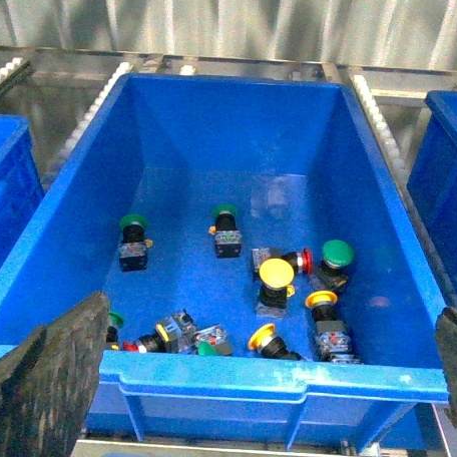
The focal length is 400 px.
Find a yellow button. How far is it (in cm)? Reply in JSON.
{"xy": [276, 274], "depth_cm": 46.4}
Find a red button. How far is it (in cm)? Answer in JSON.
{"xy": [304, 262], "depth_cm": 55.1}
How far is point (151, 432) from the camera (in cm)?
35.7
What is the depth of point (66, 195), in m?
0.411
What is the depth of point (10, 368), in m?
0.073
